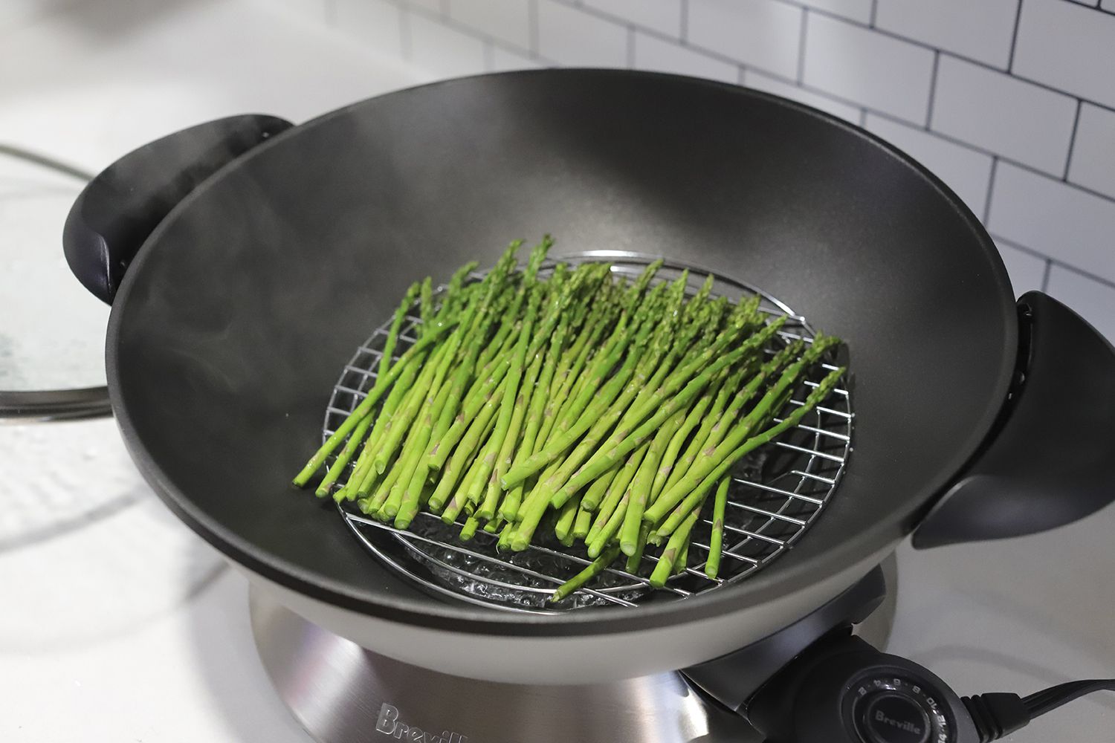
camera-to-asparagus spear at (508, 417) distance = 30 in
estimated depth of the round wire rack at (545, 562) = 28 in
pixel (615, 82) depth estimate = 33 in
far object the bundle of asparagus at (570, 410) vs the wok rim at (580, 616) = The bundle of asparagus
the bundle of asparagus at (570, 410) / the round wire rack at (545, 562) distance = 3 in
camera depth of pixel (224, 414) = 29 in
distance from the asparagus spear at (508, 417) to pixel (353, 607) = 7 in
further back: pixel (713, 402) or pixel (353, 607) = Pixel (713, 402)
